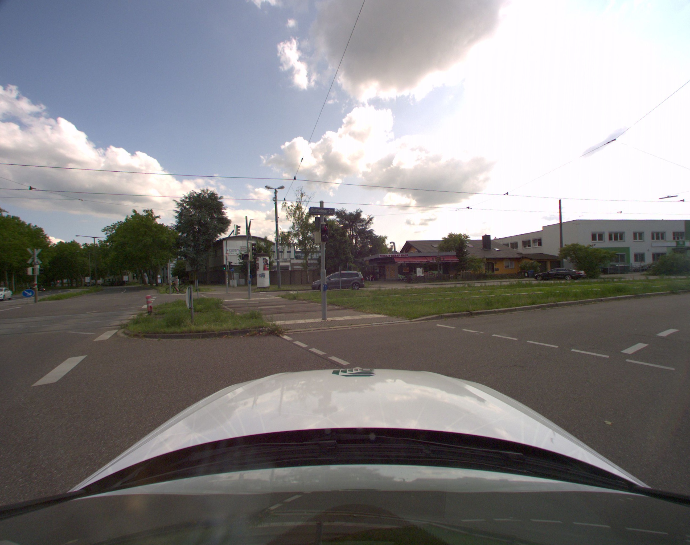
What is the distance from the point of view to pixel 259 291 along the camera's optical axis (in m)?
25.2

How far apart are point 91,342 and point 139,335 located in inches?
35.0

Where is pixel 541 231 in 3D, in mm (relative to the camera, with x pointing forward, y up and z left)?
(50768, 7642, -37583)

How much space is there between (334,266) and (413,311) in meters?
25.5

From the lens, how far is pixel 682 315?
7346 mm

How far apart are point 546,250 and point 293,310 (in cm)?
5654

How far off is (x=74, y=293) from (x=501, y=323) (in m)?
45.9

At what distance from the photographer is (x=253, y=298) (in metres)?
16.7

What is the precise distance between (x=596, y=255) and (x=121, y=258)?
82126mm

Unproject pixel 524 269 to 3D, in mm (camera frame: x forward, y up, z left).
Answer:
(39068, 207, -26398)

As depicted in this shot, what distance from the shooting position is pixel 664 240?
1855 inches

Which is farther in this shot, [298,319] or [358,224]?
[358,224]

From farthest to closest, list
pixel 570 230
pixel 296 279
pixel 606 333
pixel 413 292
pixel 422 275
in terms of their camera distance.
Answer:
1. pixel 570 230
2. pixel 296 279
3. pixel 422 275
4. pixel 413 292
5. pixel 606 333

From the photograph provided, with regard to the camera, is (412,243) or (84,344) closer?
(84,344)

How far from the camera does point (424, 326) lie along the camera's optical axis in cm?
678

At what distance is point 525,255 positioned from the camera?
146 ft

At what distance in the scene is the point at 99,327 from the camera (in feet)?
27.6

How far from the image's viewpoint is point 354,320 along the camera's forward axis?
7.73 metres

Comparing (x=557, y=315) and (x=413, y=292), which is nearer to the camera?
(x=557, y=315)

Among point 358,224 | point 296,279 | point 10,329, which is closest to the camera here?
point 10,329

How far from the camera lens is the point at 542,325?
21.8ft

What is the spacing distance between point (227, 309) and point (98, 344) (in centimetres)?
611

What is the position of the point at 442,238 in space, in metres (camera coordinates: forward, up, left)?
(42.03, 5.23, -15.05)
